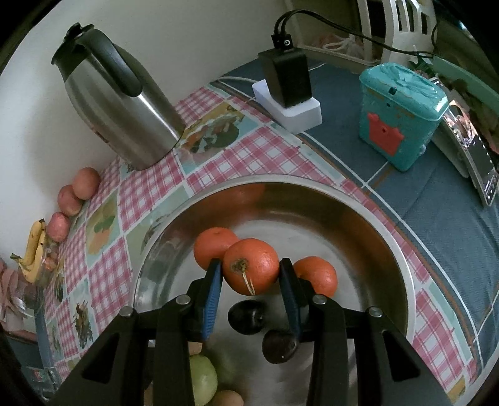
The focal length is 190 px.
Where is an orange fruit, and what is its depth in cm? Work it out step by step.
Pixel: (250, 265)
Opposite edges: (230, 285), (271, 246)
Apparent span = sqrt((271 - 230)**2 + (285 - 246)**2) = 57 px
Actual span ~ 3.4 cm
Distance from the camera = focal length * actual span / apparent span = 190 * 3.4 / 57 = 11.3 cm
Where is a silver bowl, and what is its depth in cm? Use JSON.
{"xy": [304, 217], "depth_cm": 15.0}
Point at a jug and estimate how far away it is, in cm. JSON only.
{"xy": [109, 89], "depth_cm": 15.9}
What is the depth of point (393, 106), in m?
0.10
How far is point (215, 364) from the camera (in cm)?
12.9
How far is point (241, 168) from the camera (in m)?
0.21
